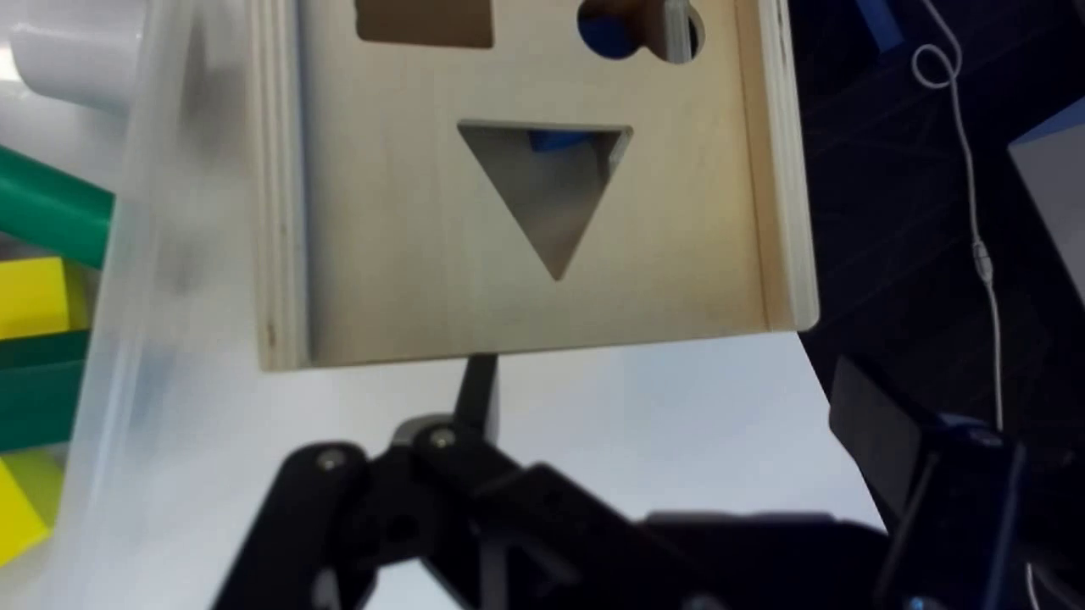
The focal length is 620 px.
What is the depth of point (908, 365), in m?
1.257
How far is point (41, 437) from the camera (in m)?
0.203
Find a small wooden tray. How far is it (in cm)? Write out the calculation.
Pixel: (431, 257)
Edge pixels: (257, 185), (801, 145)
Apparent size = sqrt((801 - 257)**2 + (185 - 145)**2) = 545 px
Actual size ~ 14.2 cm
Depth = focal length * actual size / apparent size = 620 * 14.2 / 545 = 16.2 cm
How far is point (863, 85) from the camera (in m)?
1.259
